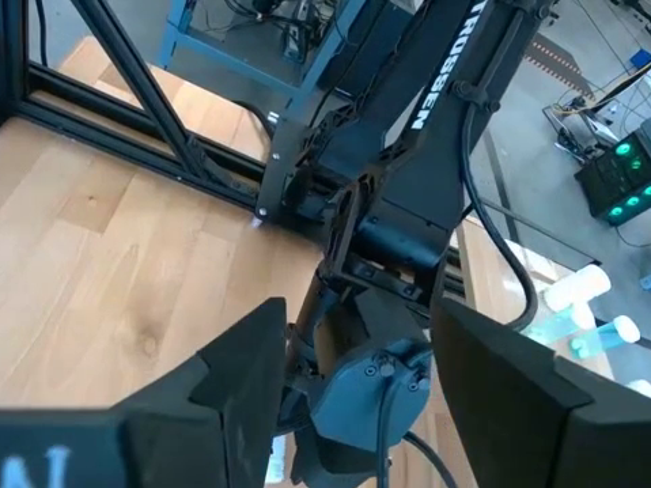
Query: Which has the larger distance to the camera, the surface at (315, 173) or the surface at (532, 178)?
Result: The surface at (532, 178)
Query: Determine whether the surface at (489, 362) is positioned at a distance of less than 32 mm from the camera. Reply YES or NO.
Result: NO
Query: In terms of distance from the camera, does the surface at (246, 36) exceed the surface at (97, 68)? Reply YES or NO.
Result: YES
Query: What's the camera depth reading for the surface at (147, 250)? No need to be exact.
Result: 466 mm
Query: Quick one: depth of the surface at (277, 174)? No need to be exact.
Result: 588 mm
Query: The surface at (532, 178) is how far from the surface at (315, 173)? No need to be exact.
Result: 3117 mm
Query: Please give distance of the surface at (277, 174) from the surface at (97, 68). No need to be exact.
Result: 282 mm
